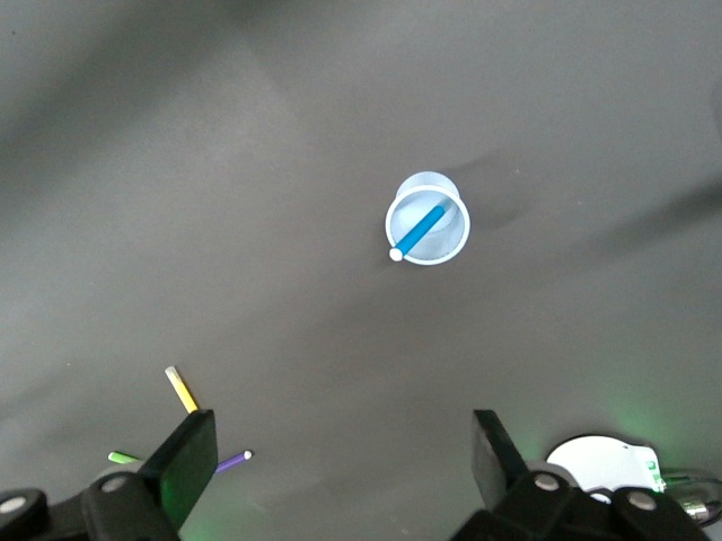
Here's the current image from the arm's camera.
Q: What's the camera depth reading for the spot at (476,260) in inches? Leave out the unit.
A: 23.1
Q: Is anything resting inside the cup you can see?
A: Yes, a blue stick-like object.
Q: Compare the spot at (105,393) with the spot at (380,258): which one is closer to the camera?
A: spot at (380,258)
Q: Any idea how far the spot at (542,347) is from the blue cup located at (448,234) in inches? Leave out the unit.
A: 9.3
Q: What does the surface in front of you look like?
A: It is a plain, smooth grey surface with soft shadows across it.
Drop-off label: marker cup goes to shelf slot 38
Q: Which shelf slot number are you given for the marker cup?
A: Slot 38
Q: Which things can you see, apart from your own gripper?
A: A cup, blue, yellow, green and purple marker-like sticks, and a white rounded object with cables beside it.
